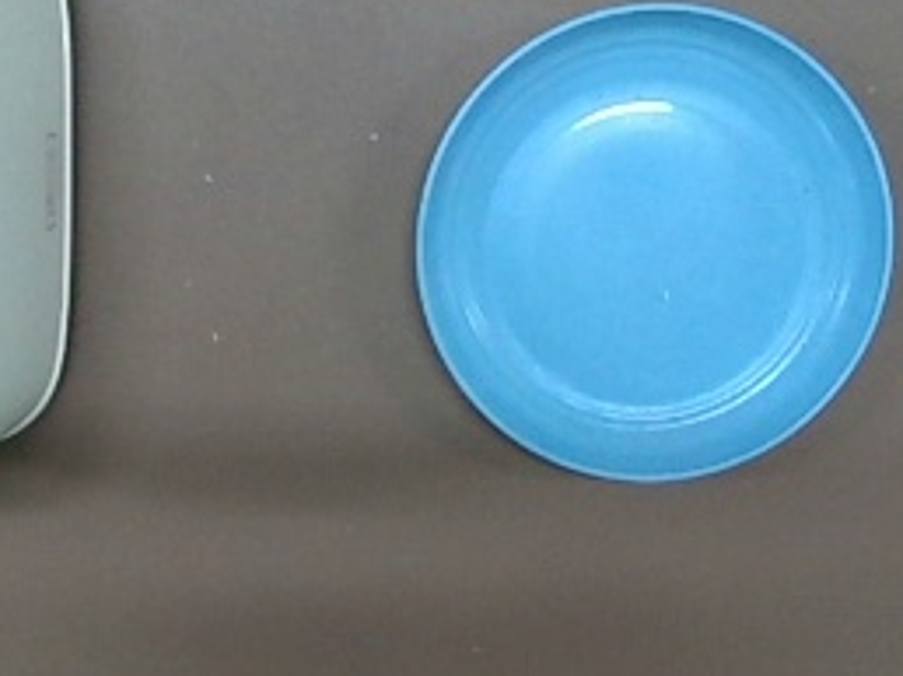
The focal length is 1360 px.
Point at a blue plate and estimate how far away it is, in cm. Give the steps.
Pixel: (656, 218)
Edge pixels: (654, 5), (654, 478)
Apparent size = 478 - 5 = 473 px
Actual size ≈ 19.8 cm
Distance from the camera = focal length × actual size / apparent size = 1360 × 19.8 / 473 = 56.9 cm
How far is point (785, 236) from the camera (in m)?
0.578
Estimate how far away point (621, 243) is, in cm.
58.0
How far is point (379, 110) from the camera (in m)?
0.577
